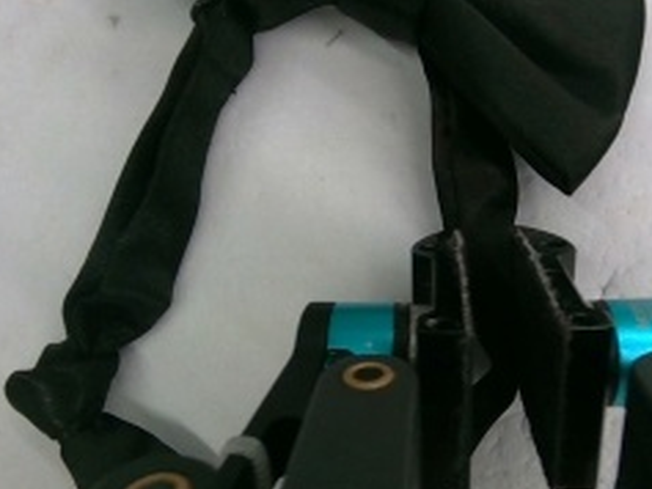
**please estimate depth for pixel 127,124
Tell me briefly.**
About 0.128 m.

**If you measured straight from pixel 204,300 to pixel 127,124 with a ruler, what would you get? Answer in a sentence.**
I'd say 0.039 m.

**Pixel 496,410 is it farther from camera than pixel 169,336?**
No.

